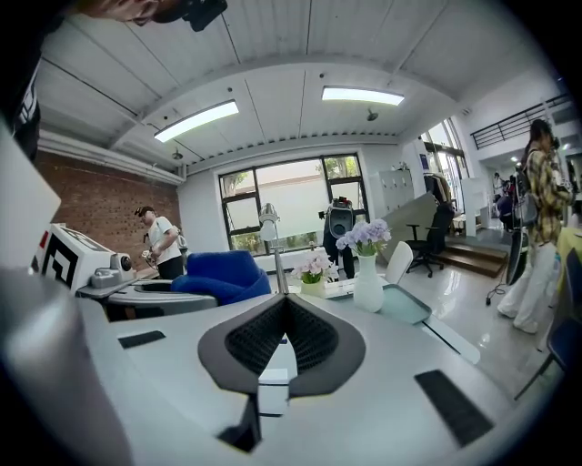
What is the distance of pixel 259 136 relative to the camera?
97.44 inches

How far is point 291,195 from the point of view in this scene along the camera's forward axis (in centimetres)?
323.6

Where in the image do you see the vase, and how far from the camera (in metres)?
[368, 283], 0.388 metres

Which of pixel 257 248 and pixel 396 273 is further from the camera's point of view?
pixel 257 248

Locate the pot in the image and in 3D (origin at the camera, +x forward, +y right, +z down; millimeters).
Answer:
(312,288), at (551, 94, 251)

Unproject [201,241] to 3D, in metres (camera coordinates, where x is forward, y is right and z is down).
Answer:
(3.098, -2.224, 0.304)

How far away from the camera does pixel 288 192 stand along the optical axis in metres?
3.23

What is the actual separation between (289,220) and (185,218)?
2682mm

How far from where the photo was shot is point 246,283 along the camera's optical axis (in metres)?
0.14

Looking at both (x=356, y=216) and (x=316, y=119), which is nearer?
(x=316, y=119)

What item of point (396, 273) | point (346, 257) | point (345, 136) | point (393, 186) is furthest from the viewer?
point (345, 136)

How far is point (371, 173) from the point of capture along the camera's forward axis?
2.85 metres

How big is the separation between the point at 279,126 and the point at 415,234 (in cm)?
313.7

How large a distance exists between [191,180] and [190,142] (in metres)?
1.20

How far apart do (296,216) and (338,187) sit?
4.102 ft

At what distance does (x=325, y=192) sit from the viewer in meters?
3.22

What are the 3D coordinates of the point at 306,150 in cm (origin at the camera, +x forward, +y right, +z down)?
(286.3, 37.9, -179.0)

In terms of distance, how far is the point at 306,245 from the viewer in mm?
3319

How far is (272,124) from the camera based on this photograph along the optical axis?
213.0 centimetres
